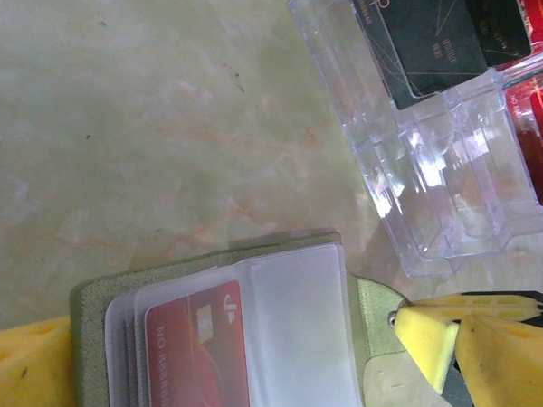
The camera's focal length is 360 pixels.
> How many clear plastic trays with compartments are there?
One
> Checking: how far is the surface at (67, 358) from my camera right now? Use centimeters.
8.3 cm
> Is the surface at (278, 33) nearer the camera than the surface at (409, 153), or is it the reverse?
The surface at (278, 33)
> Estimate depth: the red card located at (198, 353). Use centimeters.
10.5 cm
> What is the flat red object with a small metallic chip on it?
A bank card
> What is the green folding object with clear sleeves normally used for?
Storing and carrying cards
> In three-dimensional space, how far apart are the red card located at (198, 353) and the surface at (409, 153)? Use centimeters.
19.4 cm
